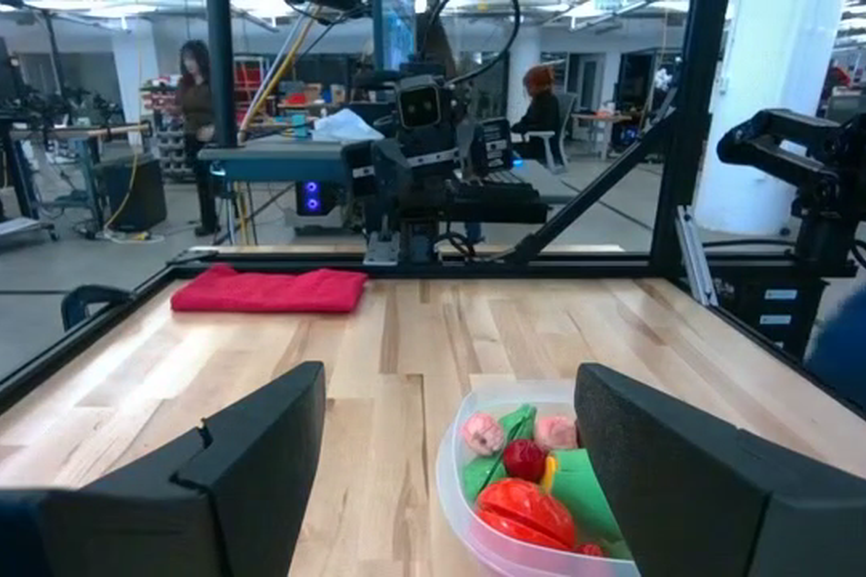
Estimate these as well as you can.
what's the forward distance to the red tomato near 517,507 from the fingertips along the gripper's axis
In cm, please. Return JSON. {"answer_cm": 12.6}
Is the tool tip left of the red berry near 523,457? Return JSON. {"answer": true}
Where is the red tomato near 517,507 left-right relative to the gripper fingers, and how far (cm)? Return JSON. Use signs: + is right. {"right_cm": 5.0}
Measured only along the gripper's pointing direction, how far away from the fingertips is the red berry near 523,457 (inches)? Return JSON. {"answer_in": 7.0}
